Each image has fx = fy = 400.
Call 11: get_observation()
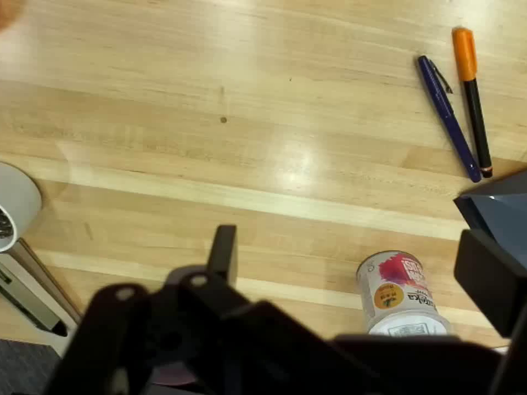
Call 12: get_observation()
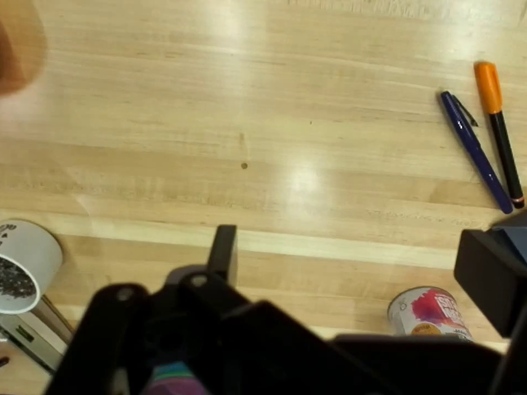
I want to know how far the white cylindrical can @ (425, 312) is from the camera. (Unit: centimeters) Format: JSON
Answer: {"value_cm": 40.2}
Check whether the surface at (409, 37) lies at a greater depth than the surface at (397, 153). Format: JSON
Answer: {"value": false}
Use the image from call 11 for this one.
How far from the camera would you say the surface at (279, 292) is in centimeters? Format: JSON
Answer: {"value_cm": 49.9}
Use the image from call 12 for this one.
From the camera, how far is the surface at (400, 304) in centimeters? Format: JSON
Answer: {"value_cm": 42.9}
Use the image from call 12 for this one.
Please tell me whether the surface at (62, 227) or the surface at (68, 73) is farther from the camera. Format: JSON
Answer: {"value": "surface at (62, 227)"}
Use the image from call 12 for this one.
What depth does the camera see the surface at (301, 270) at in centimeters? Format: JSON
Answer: {"value_cm": 42.7}
